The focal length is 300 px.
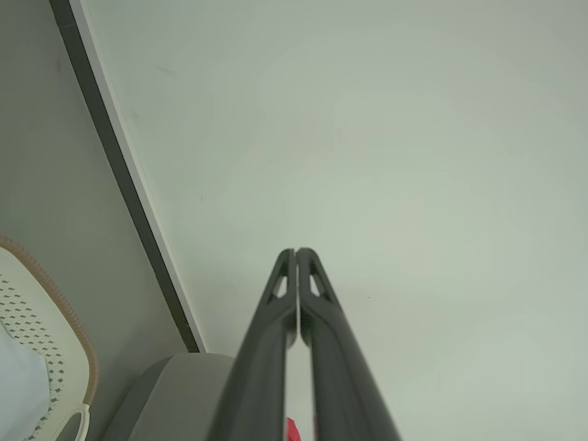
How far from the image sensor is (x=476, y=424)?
3.519 ft

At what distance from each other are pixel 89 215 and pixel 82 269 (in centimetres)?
11.3

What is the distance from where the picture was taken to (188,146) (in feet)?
2.184

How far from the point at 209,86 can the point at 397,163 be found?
423 millimetres

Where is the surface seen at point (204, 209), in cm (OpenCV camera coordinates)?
(-22.1, -2.6, 73.8)

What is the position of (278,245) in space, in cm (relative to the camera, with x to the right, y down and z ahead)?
(-3.8, 6.4, 76.8)

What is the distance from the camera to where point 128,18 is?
55.8 centimetres

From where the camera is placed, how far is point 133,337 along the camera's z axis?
72.9 centimetres

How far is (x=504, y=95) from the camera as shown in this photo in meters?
0.575

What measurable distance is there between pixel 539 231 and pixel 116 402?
1.062 m

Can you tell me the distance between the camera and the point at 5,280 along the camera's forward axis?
1.163 ft

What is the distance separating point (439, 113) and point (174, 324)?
91.3 centimetres

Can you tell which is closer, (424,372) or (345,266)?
(345,266)

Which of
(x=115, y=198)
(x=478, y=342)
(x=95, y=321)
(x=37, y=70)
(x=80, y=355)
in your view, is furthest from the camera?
(x=478, y=342)

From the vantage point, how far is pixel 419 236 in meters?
0.730

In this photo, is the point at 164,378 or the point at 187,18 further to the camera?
the point at 164,378

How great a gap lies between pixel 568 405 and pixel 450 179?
3.375ft

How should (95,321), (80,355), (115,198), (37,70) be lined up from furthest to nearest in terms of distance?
(115,198) > (95,321) > (37,70) > (80,355)

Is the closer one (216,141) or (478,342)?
(216,141)

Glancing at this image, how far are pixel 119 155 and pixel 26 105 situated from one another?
19.4cm

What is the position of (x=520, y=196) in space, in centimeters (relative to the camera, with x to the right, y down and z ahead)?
(50.4, -5.4, 66.0)

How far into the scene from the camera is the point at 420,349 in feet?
2.976

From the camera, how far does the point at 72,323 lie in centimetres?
39.7
